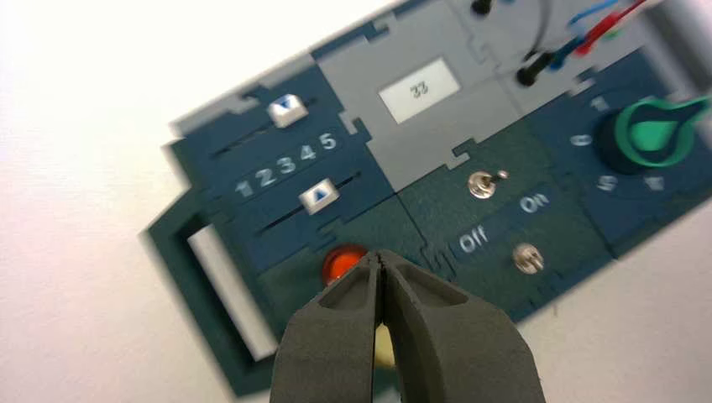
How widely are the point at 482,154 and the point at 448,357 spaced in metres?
0.18

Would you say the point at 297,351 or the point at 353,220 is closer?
the point at 297,351

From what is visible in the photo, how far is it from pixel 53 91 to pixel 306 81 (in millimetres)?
245

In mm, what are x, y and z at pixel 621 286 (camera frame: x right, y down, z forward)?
(202, 62, 273)

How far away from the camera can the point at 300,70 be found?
0.767 ft

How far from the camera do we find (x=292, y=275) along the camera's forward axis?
0.22m

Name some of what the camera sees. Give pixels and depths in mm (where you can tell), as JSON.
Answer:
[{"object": "green knob", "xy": [651, 135], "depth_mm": 216}, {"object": "red button", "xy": [340, 264]}, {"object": "bottom slider", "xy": [320, 194], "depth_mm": 221}, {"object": "label plate", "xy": [418, 89], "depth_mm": 237}]

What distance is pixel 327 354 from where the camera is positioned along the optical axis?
0.07 metres

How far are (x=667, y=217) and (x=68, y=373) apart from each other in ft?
1.50

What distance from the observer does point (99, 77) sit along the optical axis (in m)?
0.32

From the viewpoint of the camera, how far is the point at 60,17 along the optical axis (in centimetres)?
31.7

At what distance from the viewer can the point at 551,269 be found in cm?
22.7

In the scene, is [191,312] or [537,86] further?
[537,86]

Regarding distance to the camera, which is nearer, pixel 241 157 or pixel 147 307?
pixel 241 157

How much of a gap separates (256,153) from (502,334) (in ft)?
0.61

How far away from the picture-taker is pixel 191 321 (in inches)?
8.52

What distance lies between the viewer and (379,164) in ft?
0.75

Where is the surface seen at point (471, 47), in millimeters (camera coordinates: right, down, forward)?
(77, -105, 241)
